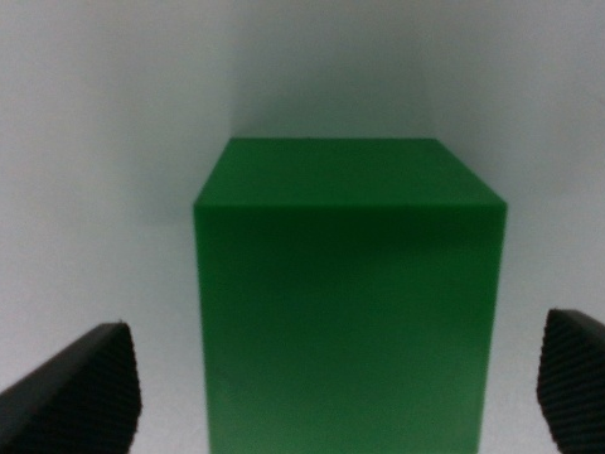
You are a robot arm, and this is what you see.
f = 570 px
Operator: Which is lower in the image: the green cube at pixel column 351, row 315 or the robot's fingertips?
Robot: The robot's fingertips are lower in the image.
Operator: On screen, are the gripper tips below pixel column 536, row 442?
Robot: No.
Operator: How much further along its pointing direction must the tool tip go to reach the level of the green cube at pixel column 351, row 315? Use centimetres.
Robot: Around 0.9 cm forward.
